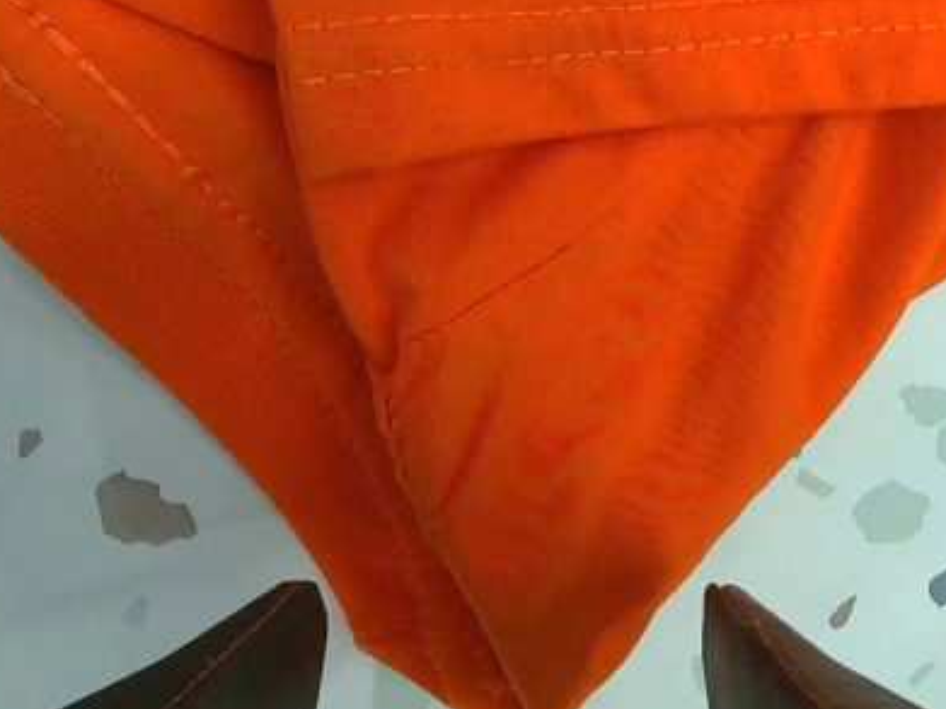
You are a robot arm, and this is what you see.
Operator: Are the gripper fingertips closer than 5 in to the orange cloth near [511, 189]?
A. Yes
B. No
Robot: A.
